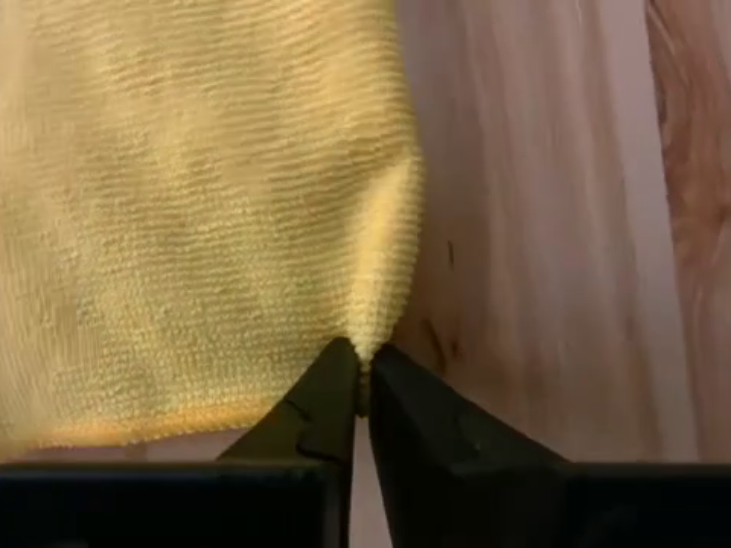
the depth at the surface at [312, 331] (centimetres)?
about 10.4 centimeters
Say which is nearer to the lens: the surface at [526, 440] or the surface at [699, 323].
the surface at [526, 440]
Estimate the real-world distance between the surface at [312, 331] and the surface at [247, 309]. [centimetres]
about 1.5 centimeters
